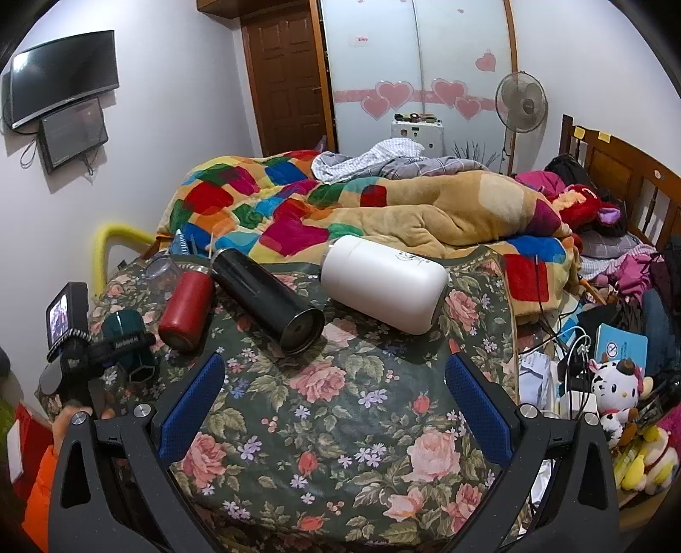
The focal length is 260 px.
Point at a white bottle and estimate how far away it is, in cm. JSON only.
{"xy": [383, 283], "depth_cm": 26.9}
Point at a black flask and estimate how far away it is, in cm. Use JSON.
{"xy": [268, 298], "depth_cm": 28.7}
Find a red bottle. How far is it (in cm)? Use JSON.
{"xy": [187, 311], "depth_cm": 30.7}
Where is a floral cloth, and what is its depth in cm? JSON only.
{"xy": [332, 434], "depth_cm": 22.5}
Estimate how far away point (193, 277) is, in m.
0.342
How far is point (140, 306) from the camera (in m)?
0.409
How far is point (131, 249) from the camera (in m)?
1.237
